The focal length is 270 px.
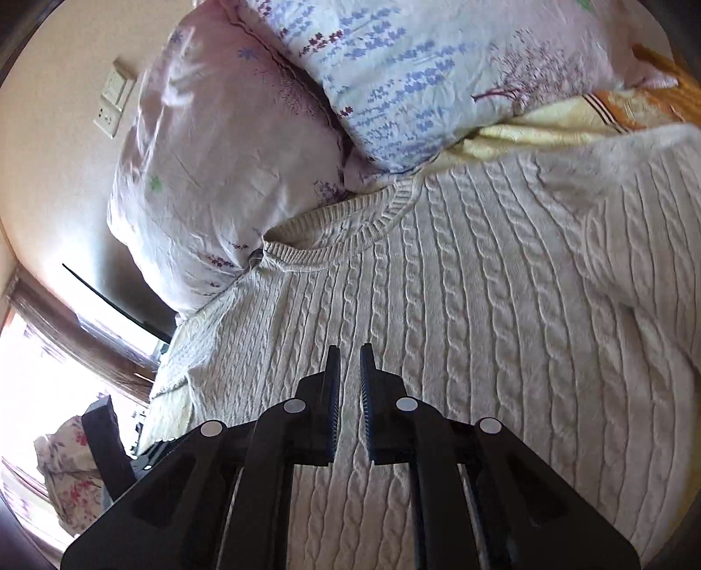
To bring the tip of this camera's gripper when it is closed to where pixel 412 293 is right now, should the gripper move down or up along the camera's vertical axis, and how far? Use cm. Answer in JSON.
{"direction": "up", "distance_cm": 3.1}

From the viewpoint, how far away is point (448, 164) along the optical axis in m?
0.23

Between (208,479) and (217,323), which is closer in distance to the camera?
(208,479)

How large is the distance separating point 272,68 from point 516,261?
0.31m

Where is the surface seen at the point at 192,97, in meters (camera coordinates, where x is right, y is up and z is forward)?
(-0.178, 0.213, 0.212)

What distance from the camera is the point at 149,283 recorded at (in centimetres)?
48.3

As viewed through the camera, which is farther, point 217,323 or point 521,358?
point 217,323

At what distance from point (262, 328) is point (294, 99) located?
0.26m

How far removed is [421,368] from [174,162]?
342 mm

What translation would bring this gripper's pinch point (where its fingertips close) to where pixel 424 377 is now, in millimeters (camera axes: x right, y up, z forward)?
(40, -14, 10)

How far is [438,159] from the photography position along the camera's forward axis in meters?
0.25

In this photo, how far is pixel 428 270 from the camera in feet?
0.59

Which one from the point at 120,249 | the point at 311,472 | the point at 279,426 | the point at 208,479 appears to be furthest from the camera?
the point at 120,249

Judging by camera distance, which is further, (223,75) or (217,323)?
(217,323)

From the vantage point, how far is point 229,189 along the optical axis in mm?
288

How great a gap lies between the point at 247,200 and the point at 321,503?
1.022ft

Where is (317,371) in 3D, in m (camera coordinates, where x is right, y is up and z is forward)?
(-0.024, -0.065, 0.196)

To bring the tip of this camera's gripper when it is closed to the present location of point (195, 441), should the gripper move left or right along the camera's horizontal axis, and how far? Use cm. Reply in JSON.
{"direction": "left", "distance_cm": 4.6}

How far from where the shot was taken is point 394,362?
0.16 metres

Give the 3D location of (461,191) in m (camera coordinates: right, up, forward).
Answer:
(0.092, 0.077, 0.200)

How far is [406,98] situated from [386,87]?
0.89 inches

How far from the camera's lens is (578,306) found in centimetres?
9.7

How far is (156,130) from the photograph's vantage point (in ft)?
0.79

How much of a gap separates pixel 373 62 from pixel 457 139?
0.12 meters

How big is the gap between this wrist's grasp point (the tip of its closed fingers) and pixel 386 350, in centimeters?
4.4

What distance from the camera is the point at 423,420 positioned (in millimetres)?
68

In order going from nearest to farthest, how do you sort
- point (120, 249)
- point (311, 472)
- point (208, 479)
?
point (208, 479)
point (311, 472)
point (120, 249)
